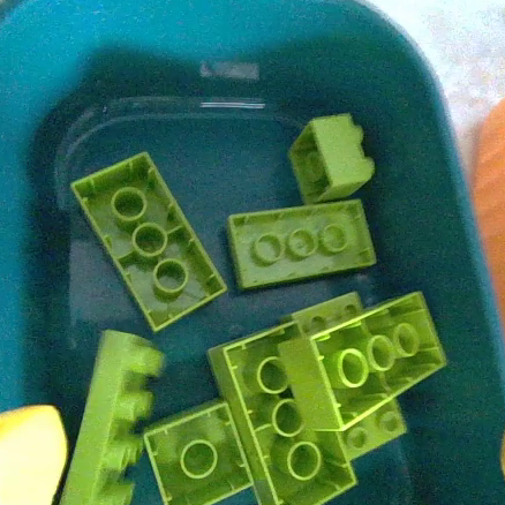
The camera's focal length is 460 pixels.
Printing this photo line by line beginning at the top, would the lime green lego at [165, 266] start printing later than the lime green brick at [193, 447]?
No
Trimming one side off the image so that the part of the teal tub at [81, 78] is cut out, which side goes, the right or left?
Left
